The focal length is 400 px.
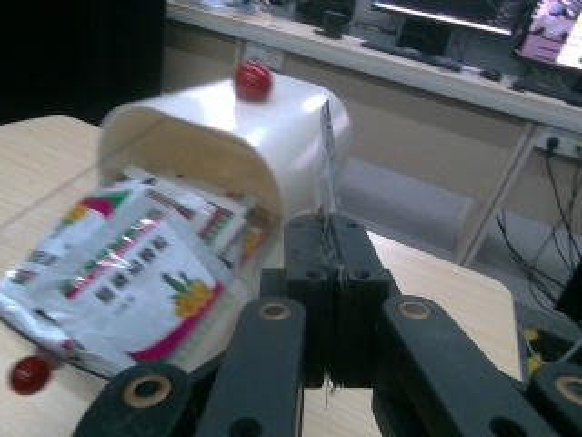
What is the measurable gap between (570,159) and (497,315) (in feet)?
3.76

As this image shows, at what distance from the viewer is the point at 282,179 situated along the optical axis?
204 millimetres

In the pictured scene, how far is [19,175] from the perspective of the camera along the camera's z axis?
0.51 metres

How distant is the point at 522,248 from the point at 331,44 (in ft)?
3.73

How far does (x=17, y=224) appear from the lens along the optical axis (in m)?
0.21

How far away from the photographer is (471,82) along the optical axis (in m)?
1.35

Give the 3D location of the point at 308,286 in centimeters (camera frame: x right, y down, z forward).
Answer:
(0.3, 1.4, 7.9)

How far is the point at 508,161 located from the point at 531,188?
0.13m

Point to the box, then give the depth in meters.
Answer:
[260,128], 0.215 meters

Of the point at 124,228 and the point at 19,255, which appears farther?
the point at 19,255

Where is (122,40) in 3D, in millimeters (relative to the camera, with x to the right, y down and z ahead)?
(-588, -620, 1362)

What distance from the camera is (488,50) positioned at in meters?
1.94

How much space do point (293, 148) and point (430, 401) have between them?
184 millimetres

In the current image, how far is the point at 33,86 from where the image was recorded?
1.18 meters

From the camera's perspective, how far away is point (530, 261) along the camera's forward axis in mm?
1623

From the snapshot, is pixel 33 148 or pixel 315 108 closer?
pixel 315 108

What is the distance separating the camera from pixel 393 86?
145.4cm

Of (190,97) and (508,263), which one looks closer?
(190,97)
